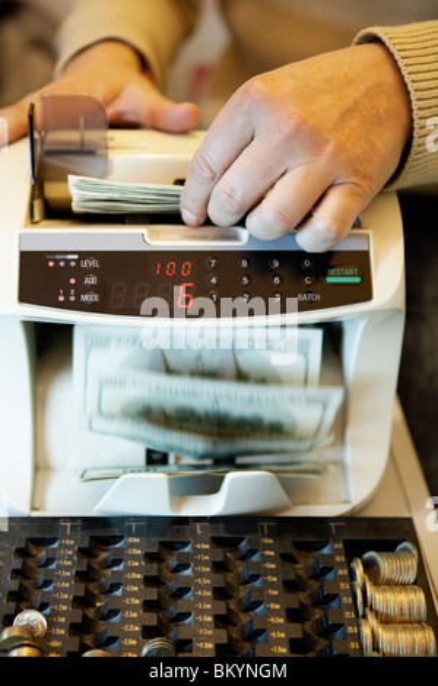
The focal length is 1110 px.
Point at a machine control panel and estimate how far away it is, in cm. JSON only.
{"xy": [194, 280], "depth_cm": 64.6}
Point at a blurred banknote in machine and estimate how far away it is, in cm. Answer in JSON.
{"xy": [205, 394], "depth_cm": 68.9}
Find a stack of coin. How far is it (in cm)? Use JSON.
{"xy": [392, 565], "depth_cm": 65.7}
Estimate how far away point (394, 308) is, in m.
0.654
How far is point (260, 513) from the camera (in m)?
0.696
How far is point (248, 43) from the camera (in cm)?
97.8
